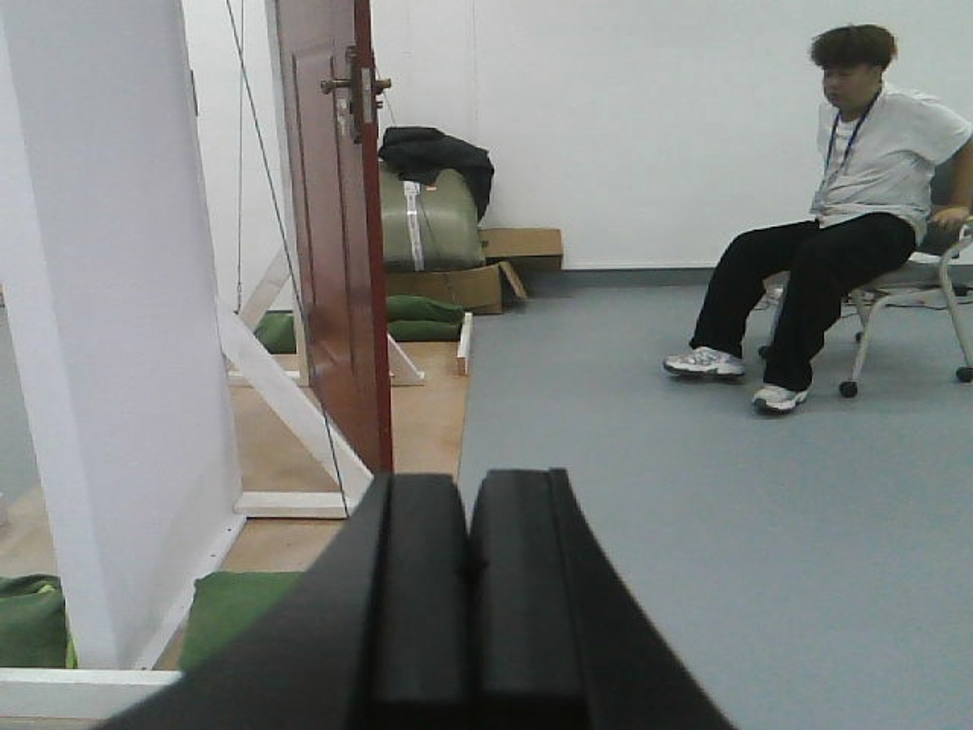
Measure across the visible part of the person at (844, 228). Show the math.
True size ≈ 114.1 cm
Endpoints: (758, 412), (908, 93)
Apparent size = √((908 - 758)² + (412 - 93)²) = 353 px
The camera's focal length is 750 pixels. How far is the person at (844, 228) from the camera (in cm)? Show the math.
Distance = focal length · true size / apparent size = 750 · 114.1 / 353 = 242.4 cm
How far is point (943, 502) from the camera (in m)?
1.976
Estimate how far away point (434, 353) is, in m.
3.189
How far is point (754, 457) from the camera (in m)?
2.248
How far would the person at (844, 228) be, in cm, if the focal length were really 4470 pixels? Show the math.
Distance = focal length · true size / apparent size = 4470 · 114.1 / 353 = 1444.8 cm
